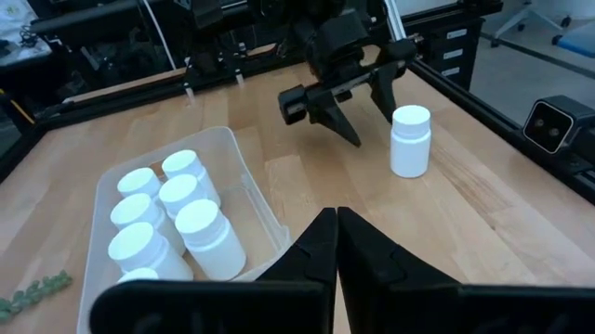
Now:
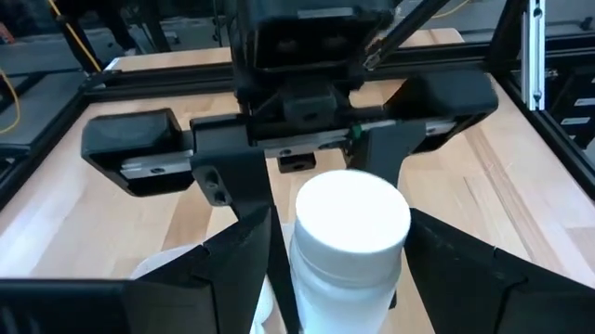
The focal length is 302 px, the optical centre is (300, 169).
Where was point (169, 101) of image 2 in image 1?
[118, 115]
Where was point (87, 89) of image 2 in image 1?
[44, 119]
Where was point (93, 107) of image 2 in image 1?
[50, 133]
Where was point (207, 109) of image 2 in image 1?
[155, 111]
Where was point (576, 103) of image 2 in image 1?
[444, 57]
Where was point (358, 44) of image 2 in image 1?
moved
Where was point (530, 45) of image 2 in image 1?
[389, 15]
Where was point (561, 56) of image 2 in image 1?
[417, 23]
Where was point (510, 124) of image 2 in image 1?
hidden
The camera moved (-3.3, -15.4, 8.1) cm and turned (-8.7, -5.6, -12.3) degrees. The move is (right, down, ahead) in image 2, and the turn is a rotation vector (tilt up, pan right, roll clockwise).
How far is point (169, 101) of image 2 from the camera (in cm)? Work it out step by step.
Match in image 1: (118, 115)
Lens distortion: small
Without the rotation = (118, 115) rotated by (8.7, 5.6, 12.3) degrees = (169, 35)
Parallax in y = 35 - 101 = -66 px
Pixels from centre = 35 - 169 = -134 px
Depth = (focal length * move down - pixels from centre * move ahead) / parallax = (302 * (-15.4) - (-134) * 8.1) / (-66) = (-4650.8 - (-1085.4)) / (-66) = -3565.4 / (-66) = 54.0 cm
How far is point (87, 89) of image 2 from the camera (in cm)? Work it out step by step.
Match in image 1: (44, 119)
Lens distortion: small
Without the rotation = (44, 119) rotated by (8.7, 5.6, 12.3) degrees = (100, 26)
Parallax in y = 26 - 89 = -63 px
Pixels from centre = 26 - 169 = -143 px
Depth = (focal length * move down - pixels from centre * move ahead) / parallax = (302 * (-15.4) - (-143) * 8.1) / (-63) = (-4650.8 - (-1158.3)) / (-63) = -3492.5 / (-63) = 55.4 cm
